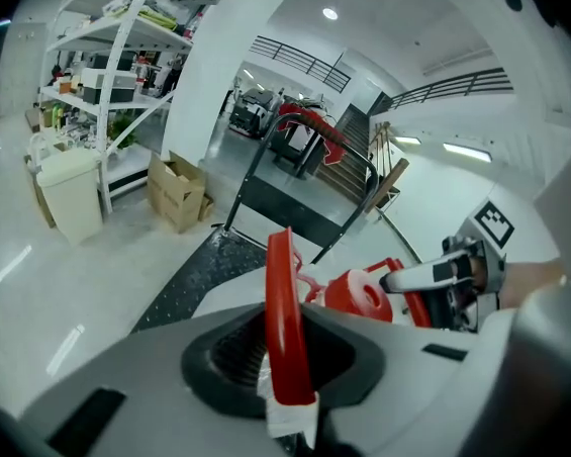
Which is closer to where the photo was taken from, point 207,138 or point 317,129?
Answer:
point 317,129
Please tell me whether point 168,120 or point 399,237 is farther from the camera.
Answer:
point 399,237
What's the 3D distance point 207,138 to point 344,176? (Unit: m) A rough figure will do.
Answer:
2.8 m
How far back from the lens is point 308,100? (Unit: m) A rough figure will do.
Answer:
1.6 m
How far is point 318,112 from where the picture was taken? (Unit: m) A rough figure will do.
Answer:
1.6 m
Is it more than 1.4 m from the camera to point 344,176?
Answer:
yes
